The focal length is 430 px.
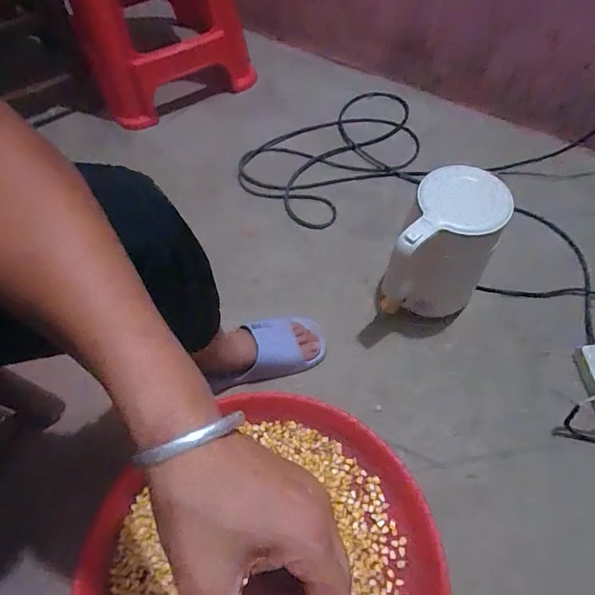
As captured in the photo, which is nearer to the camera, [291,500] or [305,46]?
[291,500]

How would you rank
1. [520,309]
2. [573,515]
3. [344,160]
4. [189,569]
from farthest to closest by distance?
[344,160], [520,309], [573,515], [189,569]

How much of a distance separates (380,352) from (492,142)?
1.963 ft

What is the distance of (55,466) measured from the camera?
596 mm

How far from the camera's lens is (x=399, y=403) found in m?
0.709

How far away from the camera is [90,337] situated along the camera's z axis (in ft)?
0.741

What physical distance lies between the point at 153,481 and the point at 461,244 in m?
0.565

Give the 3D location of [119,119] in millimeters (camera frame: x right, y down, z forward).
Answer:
(-456, -455, 1088)

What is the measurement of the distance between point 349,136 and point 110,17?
569 millimetres

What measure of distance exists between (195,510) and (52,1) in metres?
1.109

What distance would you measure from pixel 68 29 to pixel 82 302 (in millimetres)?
1006

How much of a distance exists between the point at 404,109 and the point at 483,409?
0.750m

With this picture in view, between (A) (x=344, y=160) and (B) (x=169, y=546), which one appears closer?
(B) (x=169, y=546)

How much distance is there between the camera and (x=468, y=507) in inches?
24.38

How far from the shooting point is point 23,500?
56.0 cm

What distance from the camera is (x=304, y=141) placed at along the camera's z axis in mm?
1044

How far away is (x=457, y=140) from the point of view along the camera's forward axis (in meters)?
1.003

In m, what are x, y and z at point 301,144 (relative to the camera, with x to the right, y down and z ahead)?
(0.009, -0.376, 1.042)

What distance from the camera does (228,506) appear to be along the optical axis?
20.0cm

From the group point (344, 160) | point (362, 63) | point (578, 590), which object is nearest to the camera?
point (578, 590)

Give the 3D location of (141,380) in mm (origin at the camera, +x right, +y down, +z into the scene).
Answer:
(-80, 43, 219)

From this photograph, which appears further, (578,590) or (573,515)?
(573,515)

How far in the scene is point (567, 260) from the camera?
2.676ft
